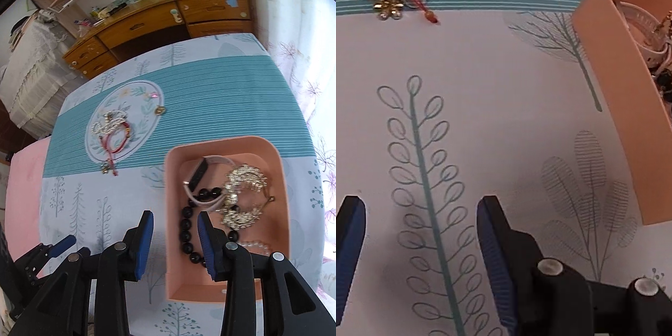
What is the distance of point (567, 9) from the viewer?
9.69 inches

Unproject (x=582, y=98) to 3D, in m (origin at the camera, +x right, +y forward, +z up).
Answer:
(0.056, 0.226, 0.046)

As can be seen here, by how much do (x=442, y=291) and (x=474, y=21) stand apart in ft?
0.557

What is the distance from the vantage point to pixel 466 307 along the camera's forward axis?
167 mm

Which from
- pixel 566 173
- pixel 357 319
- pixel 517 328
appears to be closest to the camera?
pixel 517 328

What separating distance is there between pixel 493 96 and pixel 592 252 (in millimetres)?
116

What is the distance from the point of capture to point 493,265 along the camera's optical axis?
0.100 metres

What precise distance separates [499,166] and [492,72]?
0.199 feet

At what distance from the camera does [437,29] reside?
0.196 metres

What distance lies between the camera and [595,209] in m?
0.210

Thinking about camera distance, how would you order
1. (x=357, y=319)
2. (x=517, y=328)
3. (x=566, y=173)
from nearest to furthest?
(x=517, y=328), (x=357, y=319), (x=566, y=173)

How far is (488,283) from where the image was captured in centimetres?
17.4

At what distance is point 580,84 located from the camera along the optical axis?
0.751ft

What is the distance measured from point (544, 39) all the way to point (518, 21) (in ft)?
0.076

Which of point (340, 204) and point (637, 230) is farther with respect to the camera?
point (637, 230)

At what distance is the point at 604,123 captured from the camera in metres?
0.229

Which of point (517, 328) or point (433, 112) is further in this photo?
point (433, 112)

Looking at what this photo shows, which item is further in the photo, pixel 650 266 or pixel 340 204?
pixel 650 266

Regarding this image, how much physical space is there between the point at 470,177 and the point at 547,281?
10.9 centimetres

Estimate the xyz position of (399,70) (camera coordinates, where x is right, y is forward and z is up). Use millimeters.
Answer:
(-60, 181, 57)

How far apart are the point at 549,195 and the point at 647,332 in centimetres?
13.5

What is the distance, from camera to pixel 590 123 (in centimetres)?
22.4

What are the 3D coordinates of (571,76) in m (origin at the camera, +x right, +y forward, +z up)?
(0.050, 0.228, 0.063)
